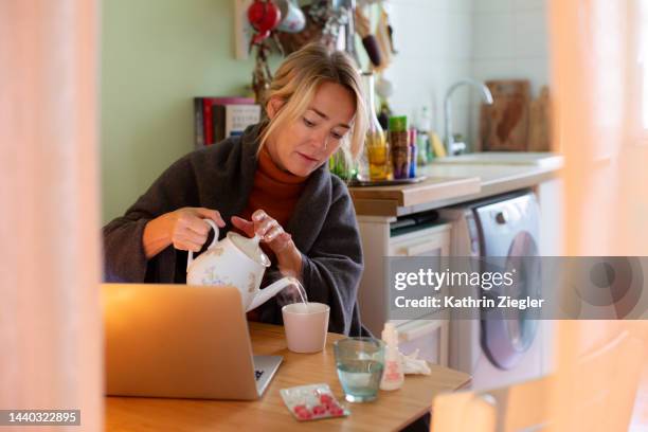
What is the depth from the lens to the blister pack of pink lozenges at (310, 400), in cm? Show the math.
Edge pixels: (280, 390), (349, 412)
True size parallel to the image plane ≈ 10.0 cm
Size in pixels = √((349 − 280)² + (412 − 390)²) = 72 px
Focal length ≈ 790 px
Depth = focal length × true size / size in pixels = 790 × 10.0 / 72 = 109.7 cm
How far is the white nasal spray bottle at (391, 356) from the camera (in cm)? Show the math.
Edge pixels: (393, 323), (391, 390)
True size parallel to the image plane ≈ 9.9 cm
Size in pixels = √((393 − 391)² + (390 − 323)²) = 67 px
Depth = focal length × true size / size in pixels = 790 × 9.9 / 67 = 116.7 cm
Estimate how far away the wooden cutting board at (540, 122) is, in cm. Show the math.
Edge pixels: (543, 86), (539, 152)
True size parallel to the image plane ≈ 32.3 cm
Size in pixels = √((543 − 539)² + (152 − 86)²) = 66 px
Depth = focal length × true size / size in pixels = 790 × 32.3 / 66 = 386.6 cm
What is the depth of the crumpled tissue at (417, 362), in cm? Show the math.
Edge pixels: (402, 369), (430, 369)
True size parallel to the image plane ≈ 4.4 cm
Size in pixels = 430 − 402 = 28 px
Depth = focal length × true size / size in pixels = 790 × 4.4 / 28 = 124.1 cm
